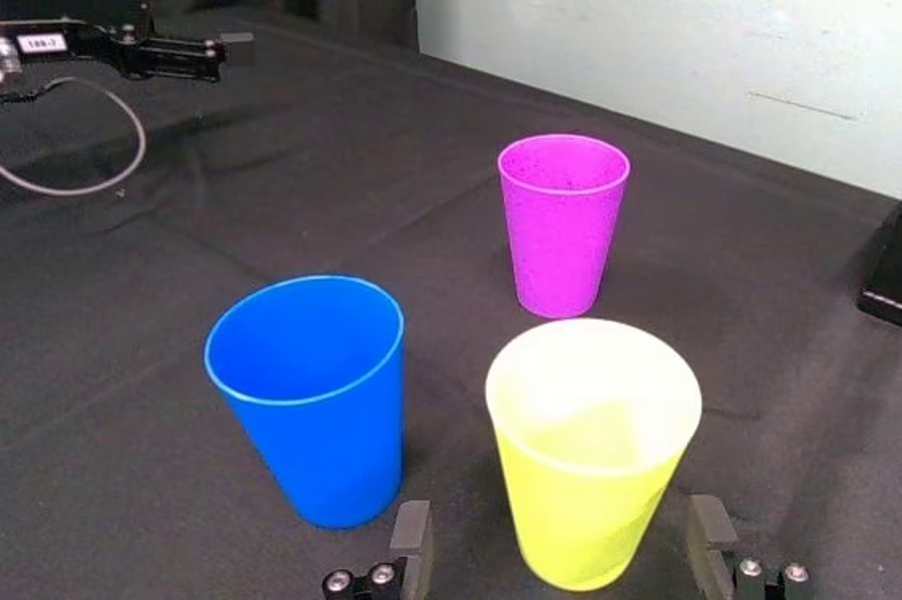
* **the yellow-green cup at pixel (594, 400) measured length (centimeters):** 8.5
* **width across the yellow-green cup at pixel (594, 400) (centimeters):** 5.7
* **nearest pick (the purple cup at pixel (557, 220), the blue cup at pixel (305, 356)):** blue cup
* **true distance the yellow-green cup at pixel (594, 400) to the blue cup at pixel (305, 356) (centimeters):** 11.3
